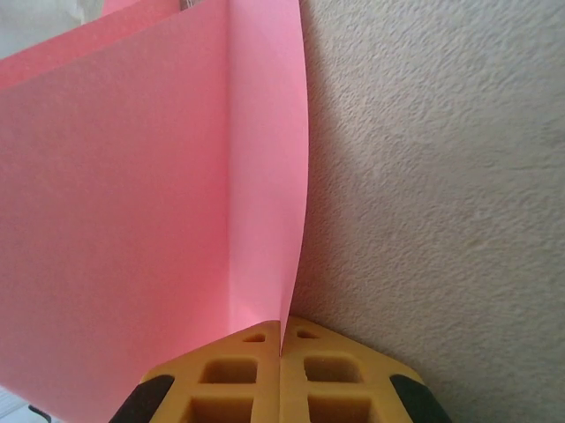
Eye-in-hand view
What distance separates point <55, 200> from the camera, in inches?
About 3.0 inches
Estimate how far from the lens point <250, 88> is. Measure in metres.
About 0.080 metres
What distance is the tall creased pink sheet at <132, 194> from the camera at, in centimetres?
About 8.4 centimetres
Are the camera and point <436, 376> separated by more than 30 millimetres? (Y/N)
Y
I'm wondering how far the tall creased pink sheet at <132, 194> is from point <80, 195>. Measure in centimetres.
About 1.1 centimetres
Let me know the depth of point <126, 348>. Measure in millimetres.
About 94 millimetres
